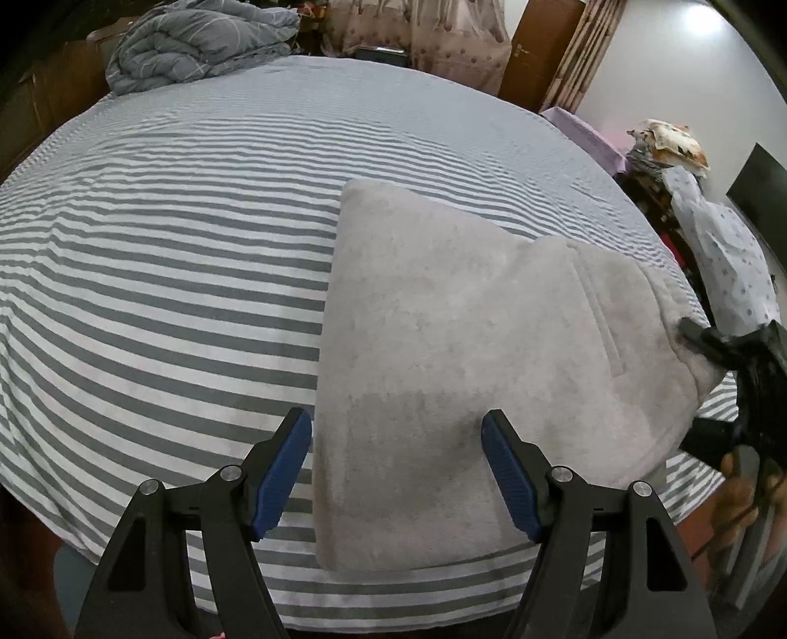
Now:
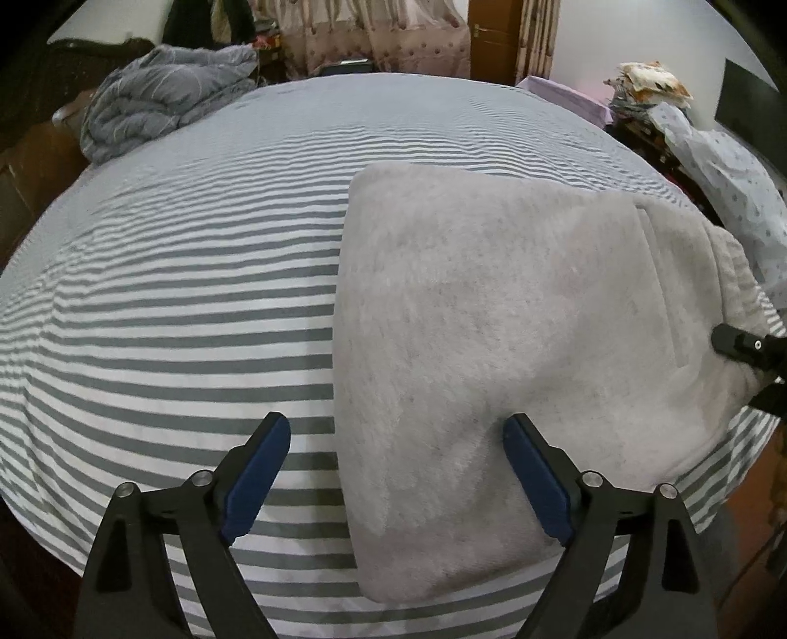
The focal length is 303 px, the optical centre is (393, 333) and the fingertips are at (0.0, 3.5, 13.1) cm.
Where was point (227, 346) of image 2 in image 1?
[231, 322]
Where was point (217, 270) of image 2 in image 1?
[229, 242]
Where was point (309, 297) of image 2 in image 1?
[314, 290]
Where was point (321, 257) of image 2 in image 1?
[328, 254]
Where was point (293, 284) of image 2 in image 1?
[300, 275]
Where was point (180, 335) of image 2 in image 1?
[185, 301]
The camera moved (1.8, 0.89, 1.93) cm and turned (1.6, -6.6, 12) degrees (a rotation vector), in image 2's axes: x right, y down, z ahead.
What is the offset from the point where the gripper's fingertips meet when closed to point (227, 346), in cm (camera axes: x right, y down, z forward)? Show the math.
Same point in image 1: (231, 322)
Lens distortion: significant, but it mostly cancels in the depth
With the camera's turn undone = (231, 322) rotated by (-1.6, 6.6, -12) degrees = (275, 359)
Parallax in x = 275 − 227 = 48 px
Pixels from centre = 275 − 393 = -118 px
Depth = (focal length × move right − pixels from centre × move ahead) / parallax = (303 × 1.8 − (-118) × 1.93) / 48 = (545.4 − (-227.74)) / 48 = 773.14 / 48 = 16.1 cm
Right of the camera ≈ -9.9 cm
Down from the camera ≈ 0.8 cm
Offset = (right, down, depth) − fingertips = (-9.9, 0.8, 16.1) − (0.0, 3.5, 13.1) = (-9.9, -2.7, 3.0) cm
Between the fingers? no
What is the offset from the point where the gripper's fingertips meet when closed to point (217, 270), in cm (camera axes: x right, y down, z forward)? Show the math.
Same point in image 1: (229, 242)
Lens distortion: significant, but it mostly cancels in the depth
With the camera's turn undone = (229, 242) rotated by (-1.6, 6.6, -12) degrees = (259, 286)
Parallax in x = 259 − 217 = 42 px
Pixels from centre = 259 − 393 = -134 px
Depth = (focal length × move right − pixels from centre × move ahead) / parallax = (303 × 1.8 − (-134) × 1.93) / 42 = (545.4 − (-258.62)) / 42 = 804.02 / 42 = 19.1 cm
Right of the camera ≈ -12.9 cm
Down from the camera ≈ -4.6 cm
Offset = (right, down, depth) − fingertips = (-12.9, -4.6, 19.1) − (0.0, 3.5, 13.1) = (-12.9, -8.1, 6.0) cm
Between the fingers? no
